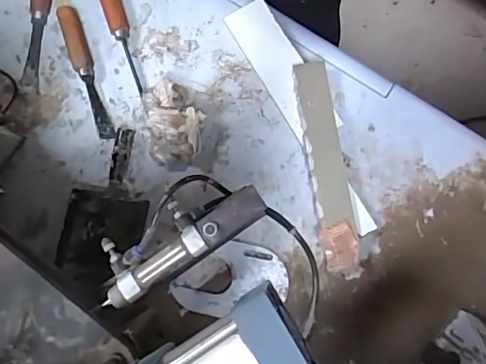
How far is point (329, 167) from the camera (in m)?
0.695
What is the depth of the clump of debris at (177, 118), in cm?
71.0
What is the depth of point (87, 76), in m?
0.727
